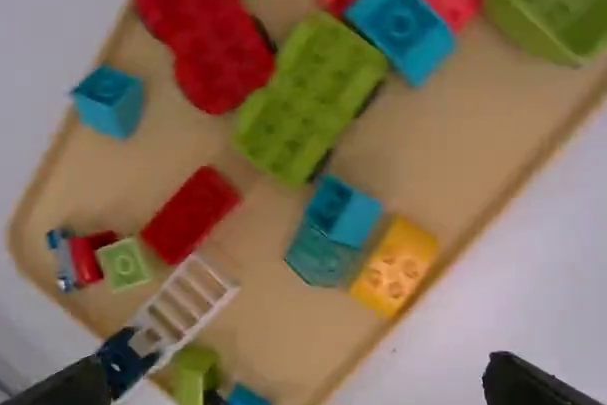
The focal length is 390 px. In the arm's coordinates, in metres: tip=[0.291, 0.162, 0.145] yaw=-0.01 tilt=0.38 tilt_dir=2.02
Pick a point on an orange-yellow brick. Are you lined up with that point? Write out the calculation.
Orange-yellow brick: at (394, 267)
Spot straight below the gripper: (340, 258)
Error right in the image: about 0.034 m
Error up in the image: about -0.004 m
Image right, in the arm's axes = (cos(yaw), sin(yaw)) = (cos(-0.01), sin(-0.01)) = (1.000, -0.010)
Image up, in the arm's axes = (-sin(yaw), cos(yaw)) = (0.010, 1.000)
Move = error right * image right + error up * image up = 0.034 * (1.000, -0.010) + (-0.004) * (0.010, 1.000) = (0.034, -0.004) m
Goal = tip + move = (0.291, 0.162) + (0.034, -0.004) = (0.325, 0.158) m
Distance to move = sqrt(0.034^2 + (-0.004)^2) = 0.034 m
Lined up (within 0.02 m)? 0.034 >= 0.02, so no
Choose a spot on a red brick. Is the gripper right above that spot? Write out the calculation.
Red brick: at (189, 214)
Spot straight below the gripper: (340, 258)
Error right in the image: about -0.099 m
Error up in the image: about 0.028 m
Image right, in the arm's axes = (cos(yaw), sin(yaw)) = (cos(-0.01), sin(-0.01)) = (1.000, -0.010)
Image up, in the arm's axes = (-sin(yaw), cos(yaw)) = (0.010, 1.000)
Move = error right * image right + error up * image up = -0.099 * (1.000, -0.010) + 0.028 * (0.010, 1.000) = (-0.099, 0.029) m
Goal = tip + move = (0.291, 0.162) + (-0.099, 0.029) = (0.192, 0.191) m
Distance to move = sqrt((-0.099)^2 + 0.029^2) = 0.103 m
Lined up (within 0.02 m)? 0.103 >= 0.02, so no
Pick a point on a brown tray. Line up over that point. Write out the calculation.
Brown tray: at (276, 330)
Spot straight below the gripper: (340, 258)
Error right in the image: about -0.047 m
Error up in the image: about -0.057 m
Image right, in the arm's axes = (cos(yaw), sin(yaw)) = (cos(-0.01), sin(-0.01)) = (1.000, -0.010)
Image up, in the arm's axes = (-sin(yaw), cos(yaw)) = (0.010, 1.000)
Move = error right * image right + error up * image up = -0.047 * (1.000, -0.010) + (-0.057) * (0.010, 1.000) = (-0.048, -0.057) m
Goal = tip + move = (0.291, 0.162) + (-0.048, -0.057) = (0.243, 0.105) m
Distance to move = sqrt((-0.048)^2 + (-0.057)^2) = 0.075 m
Lined up to begin with (within 0.02 m)? 0.075 >= 0.02, so no
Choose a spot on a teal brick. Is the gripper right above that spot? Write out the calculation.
Teal brick: at (335, 224)
Spot straight below the gripper: (340, 258)
Error right in the image: about -0.002 m
Error up in the image: about 0.024 m
Image right, in the arm's axes = (cos(yaw), sin(yaw)) = (cos(-0.01), sin(-0.01)) = (1.000, -0.010)
Image up, in the arm's axes = (-sin(yaw), cos(yaw)) = (0.010, 1.000)
Move = error right * image right + error up * image up = -0.002 * (1.000, -0.010) + 0.024 * (0.010, 1.000) = (-0.002, 0.024) m
Goal = tip + move = (0.291, 0.162) + (-0.002, 0.024) = (0.289, 0.186) m
Distance to move = sqrt((-0.002)^2 + 0.024^2) = 0.024 m
Lined up (within 0.02 m)? 0.024 >= 0.02, so no
